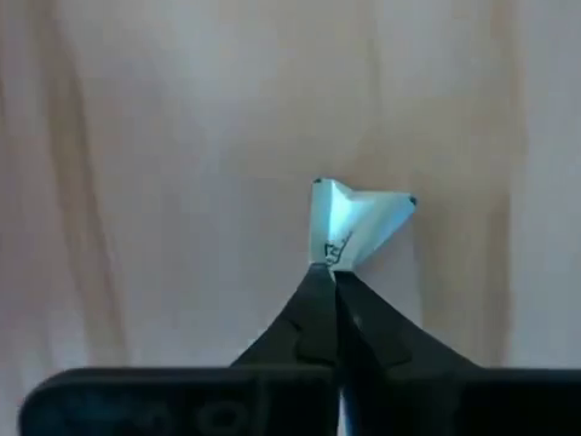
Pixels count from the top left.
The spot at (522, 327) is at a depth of 105 millimeters.
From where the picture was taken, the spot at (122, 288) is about 98 millimeters away.
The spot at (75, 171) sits 96 millimeters from the camera.
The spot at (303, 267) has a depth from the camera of 100 millimeters.
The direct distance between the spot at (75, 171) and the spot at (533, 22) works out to 122 millimeters.
